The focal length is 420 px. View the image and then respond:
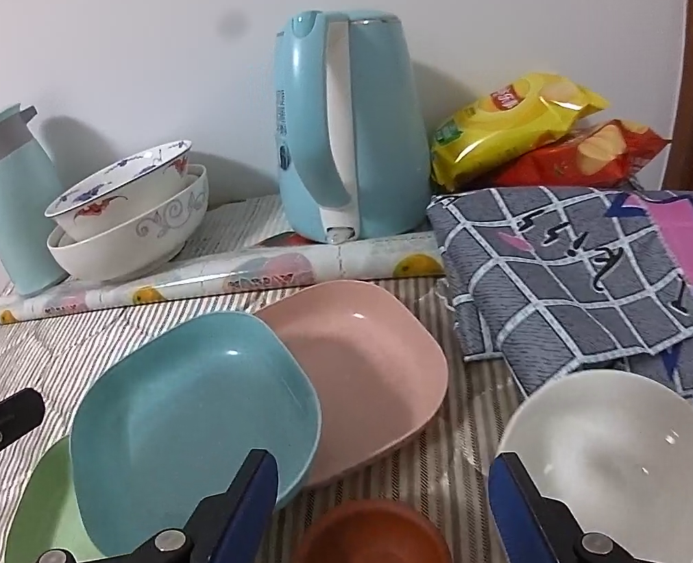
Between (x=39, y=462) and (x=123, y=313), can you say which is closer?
(x=39, y=462)

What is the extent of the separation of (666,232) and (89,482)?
0.42 meters

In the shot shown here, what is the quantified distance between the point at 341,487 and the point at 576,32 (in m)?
0.51

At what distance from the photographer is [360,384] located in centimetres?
27.2

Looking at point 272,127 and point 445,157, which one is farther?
point 272,127

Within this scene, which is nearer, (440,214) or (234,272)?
(440,214)

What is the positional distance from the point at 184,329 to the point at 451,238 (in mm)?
186

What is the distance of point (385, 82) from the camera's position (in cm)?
31.7

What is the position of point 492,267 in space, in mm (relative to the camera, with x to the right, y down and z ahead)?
(88, -10, 246)

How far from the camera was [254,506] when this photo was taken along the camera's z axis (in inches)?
3.43

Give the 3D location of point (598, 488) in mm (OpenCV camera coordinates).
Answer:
(129, 102, 169)

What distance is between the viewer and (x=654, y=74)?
379 millimetres

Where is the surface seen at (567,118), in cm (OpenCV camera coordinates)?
(19.4, -15.6, 32.7)

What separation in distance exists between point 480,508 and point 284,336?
18.6cm

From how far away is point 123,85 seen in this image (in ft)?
1.43

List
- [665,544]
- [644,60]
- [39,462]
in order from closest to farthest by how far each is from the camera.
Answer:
[665,544] → [39,462] → [644,60]

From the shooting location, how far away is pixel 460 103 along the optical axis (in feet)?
1.47

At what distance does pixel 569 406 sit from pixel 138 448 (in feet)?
0.79

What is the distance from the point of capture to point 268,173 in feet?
1.69

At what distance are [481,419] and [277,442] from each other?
123mm

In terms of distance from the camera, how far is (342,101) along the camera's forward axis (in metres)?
0.31

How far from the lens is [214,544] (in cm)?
6.8

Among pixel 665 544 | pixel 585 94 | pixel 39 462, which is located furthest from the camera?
pixel 585 94
